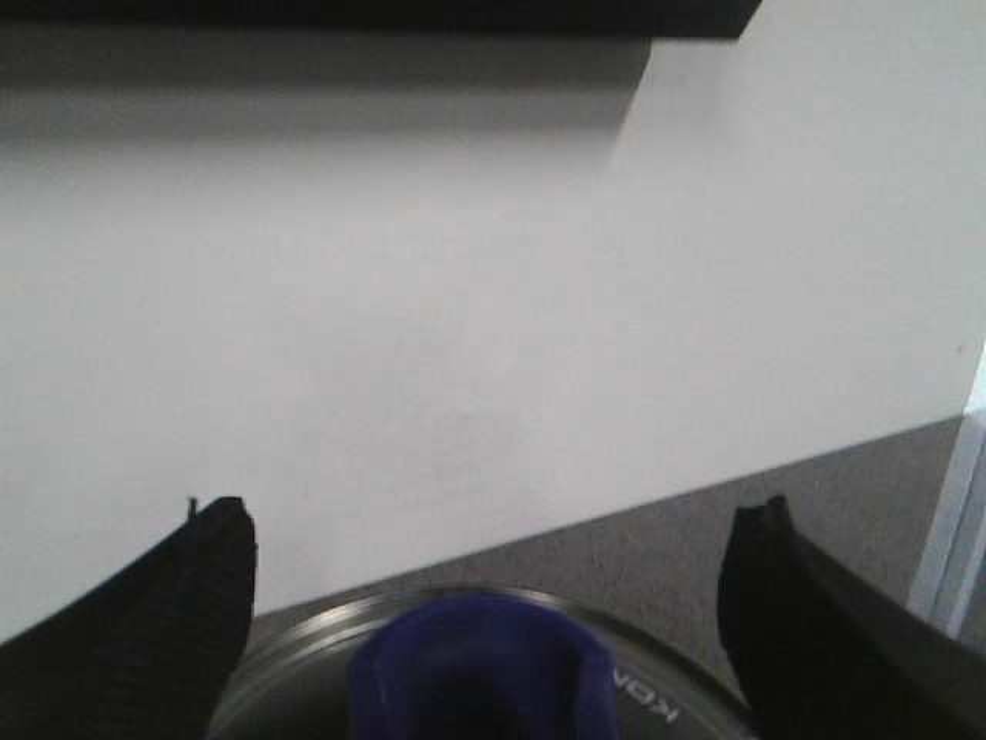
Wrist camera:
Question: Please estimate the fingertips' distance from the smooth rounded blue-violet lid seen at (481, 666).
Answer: 0.063 metres.

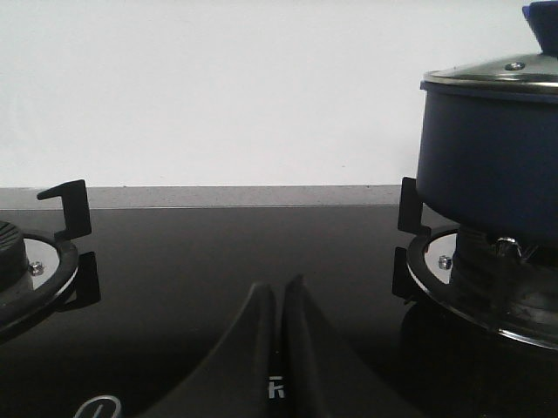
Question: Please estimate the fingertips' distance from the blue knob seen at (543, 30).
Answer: 0.266 metres.

